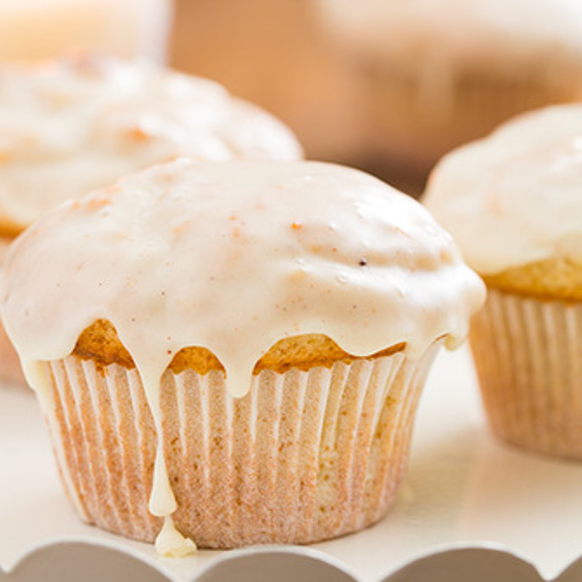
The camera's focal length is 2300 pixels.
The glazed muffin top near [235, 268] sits 35.8 centimeters from the camera.
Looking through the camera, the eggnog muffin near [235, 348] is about 35.4 centimeters away.
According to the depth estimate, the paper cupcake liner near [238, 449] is 37.0 centimeters from the camera.
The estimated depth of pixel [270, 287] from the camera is 35.7 centimeters.
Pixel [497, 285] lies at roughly 40.6 centimeters from the camera.
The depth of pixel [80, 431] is 37.9 centimeters.
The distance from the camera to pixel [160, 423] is 36.5 centimeters.
